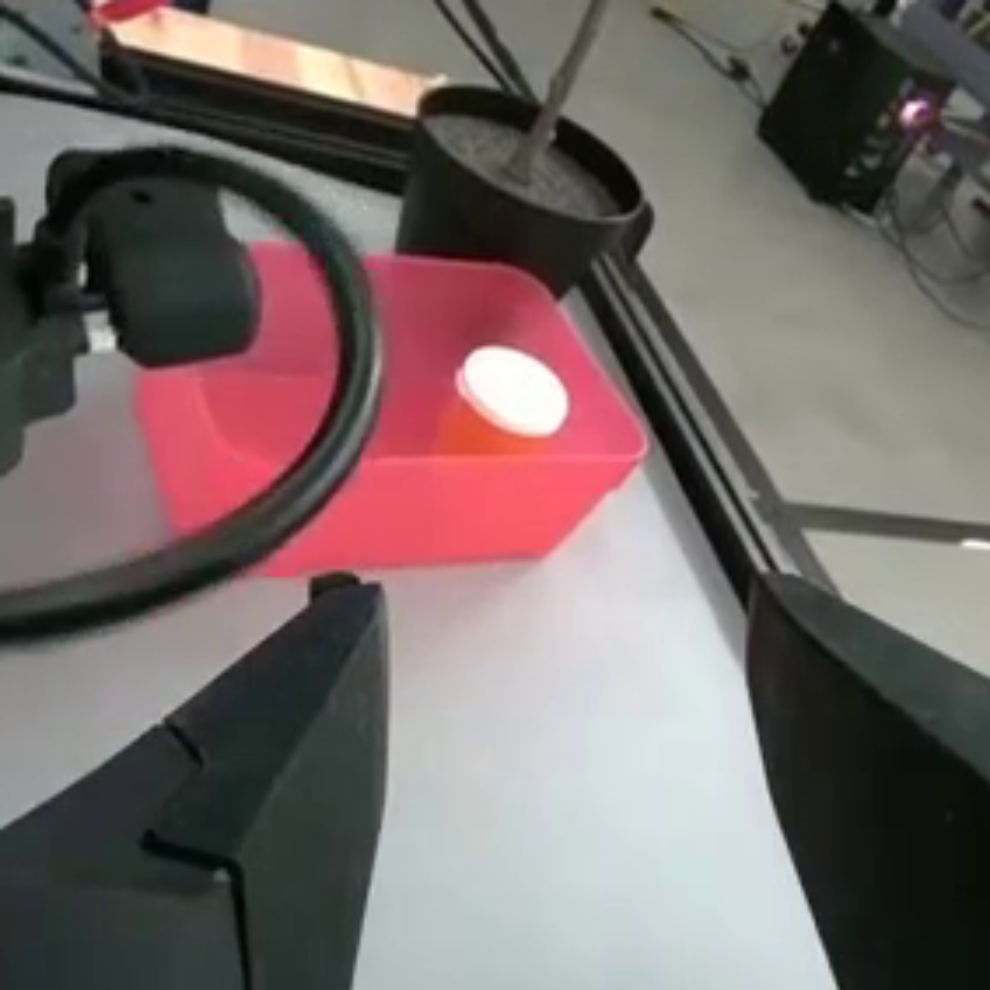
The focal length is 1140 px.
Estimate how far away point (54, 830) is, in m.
0.062
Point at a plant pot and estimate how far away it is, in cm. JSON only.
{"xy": [543, 229], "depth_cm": 50.5}
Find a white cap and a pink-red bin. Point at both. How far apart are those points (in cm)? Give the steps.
White cap: pixel (512, 393), depth ≈ 44.2 cm
Pink-red bin: pixel (428, 508), depth ≈ 41.3 cm
Gap across the image ≈ 5.3 cm
Depth gap = 44.2 - 41.3 = 2.9 cm
Total distance = √(gap across the image² + depth gap²) = √(5.3² + 2.9²) = 6.0 cm
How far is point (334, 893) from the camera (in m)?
0.082
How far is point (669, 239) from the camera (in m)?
2.854
